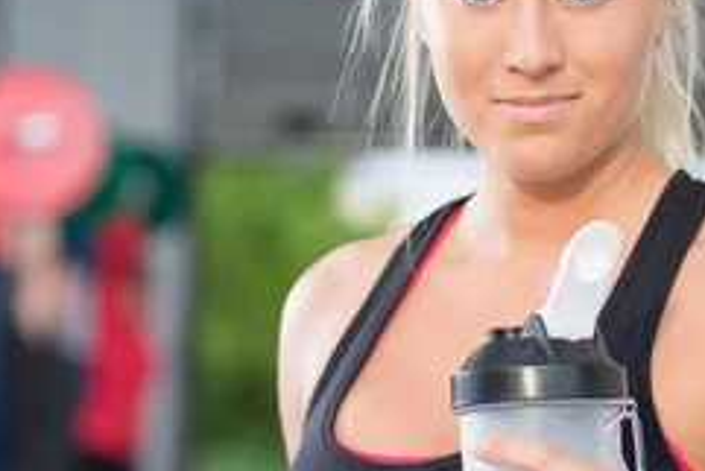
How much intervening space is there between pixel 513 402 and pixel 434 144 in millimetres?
386

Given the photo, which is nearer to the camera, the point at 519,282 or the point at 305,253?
the point at 519,282

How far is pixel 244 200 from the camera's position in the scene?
19127 millimetres

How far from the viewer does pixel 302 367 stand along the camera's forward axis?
130 centimetres

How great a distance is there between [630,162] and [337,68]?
9247 mm

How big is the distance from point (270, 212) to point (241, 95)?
835cm

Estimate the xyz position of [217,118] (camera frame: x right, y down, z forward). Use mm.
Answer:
(-564, -490, 10561)

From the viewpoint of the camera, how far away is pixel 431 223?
1293 millimetres

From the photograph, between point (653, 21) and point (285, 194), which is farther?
point (285, 194)

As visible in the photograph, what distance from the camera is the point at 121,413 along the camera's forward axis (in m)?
6.79

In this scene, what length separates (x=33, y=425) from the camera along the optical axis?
229 inches

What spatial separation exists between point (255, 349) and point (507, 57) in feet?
53.5

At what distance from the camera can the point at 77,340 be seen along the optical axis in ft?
26.3

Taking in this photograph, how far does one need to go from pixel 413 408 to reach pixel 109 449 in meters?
5.53

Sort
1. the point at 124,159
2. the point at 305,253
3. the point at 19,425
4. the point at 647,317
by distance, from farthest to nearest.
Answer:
the point at 305,253 → the point at 124,159 → the point at 19,425 → the point at 647,317

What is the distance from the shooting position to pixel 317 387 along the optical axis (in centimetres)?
124

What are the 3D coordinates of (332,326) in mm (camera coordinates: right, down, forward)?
(-10, 46, 1285)

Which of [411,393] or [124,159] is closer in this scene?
[411,393]

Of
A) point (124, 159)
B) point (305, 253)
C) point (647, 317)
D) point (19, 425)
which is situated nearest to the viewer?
point (647, 317)

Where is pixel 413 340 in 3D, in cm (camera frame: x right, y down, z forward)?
(3, 5, 122)

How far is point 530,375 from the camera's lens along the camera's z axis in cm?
97

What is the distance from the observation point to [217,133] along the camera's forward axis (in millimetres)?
10558

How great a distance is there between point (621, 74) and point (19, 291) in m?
4.88
